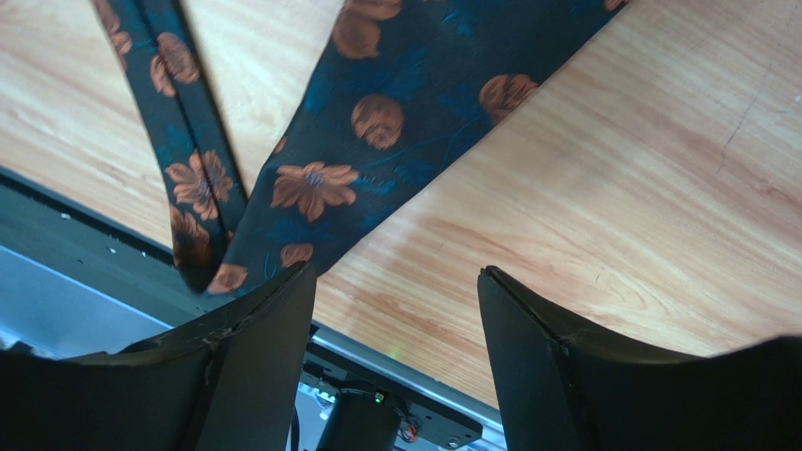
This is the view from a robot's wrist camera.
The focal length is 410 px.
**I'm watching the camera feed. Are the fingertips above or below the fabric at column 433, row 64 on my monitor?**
below

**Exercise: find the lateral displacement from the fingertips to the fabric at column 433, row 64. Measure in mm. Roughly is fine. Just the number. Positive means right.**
14

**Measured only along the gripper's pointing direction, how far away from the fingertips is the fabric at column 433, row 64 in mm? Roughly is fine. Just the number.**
58

